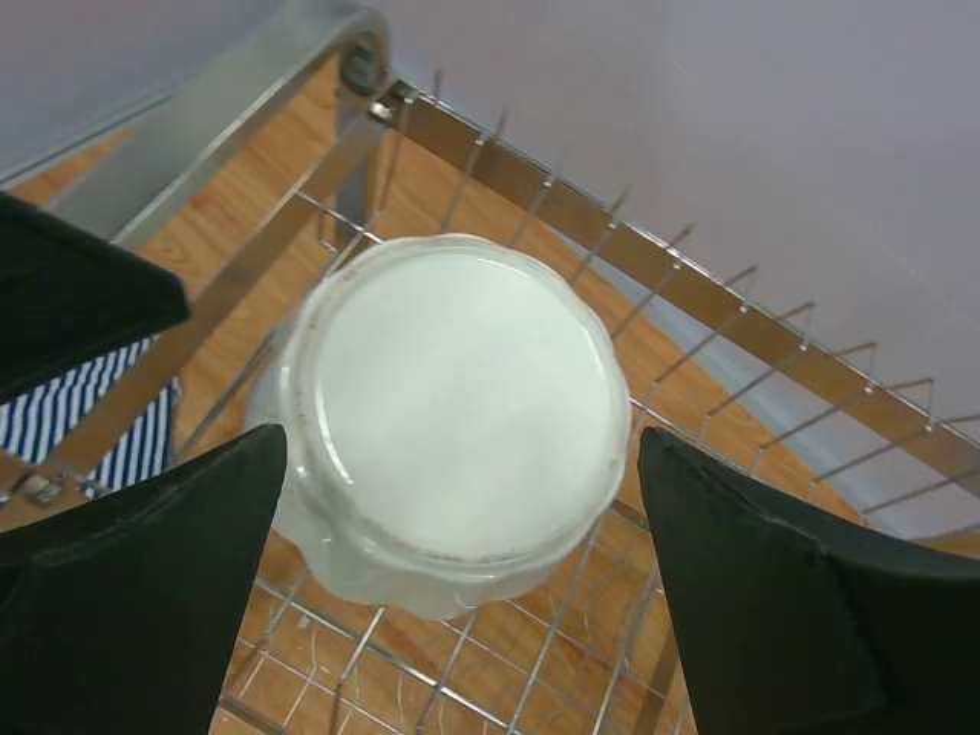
Find the distance between the white bowl near x=444, y=386 and the camera. Use centimeters. Roughly is fine. approx. 19 centimeters
Judging by the image, how wide do you think the white bowl near x=444, y=386 is, in centimeters? Roughly is fine. approx. 13 centimeters
